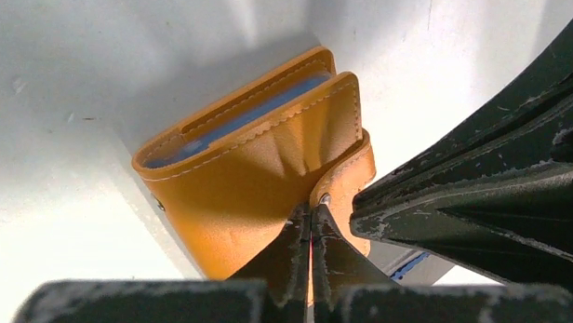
Operator: Looking at the image, is the wallet situated on the gripper's left or right?
a. left
b. right
Robot: a
